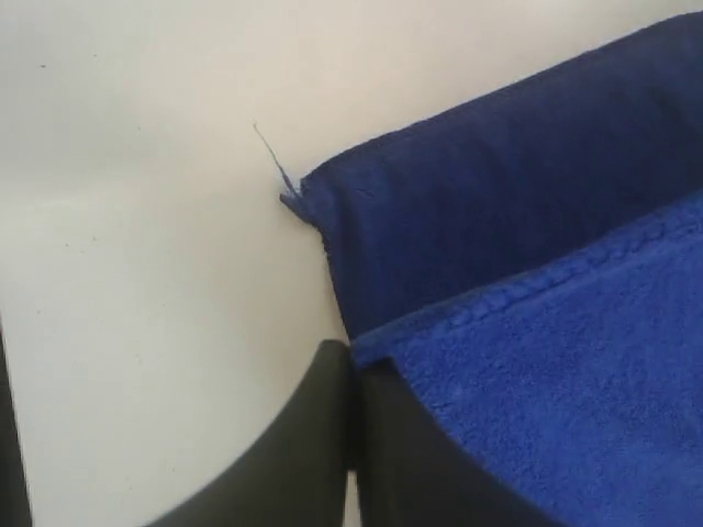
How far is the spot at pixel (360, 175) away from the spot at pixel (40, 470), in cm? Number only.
21
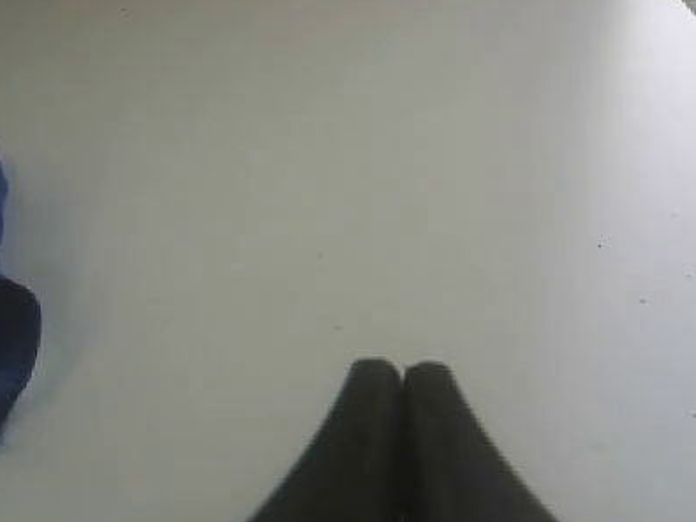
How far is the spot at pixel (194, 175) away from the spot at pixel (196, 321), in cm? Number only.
11
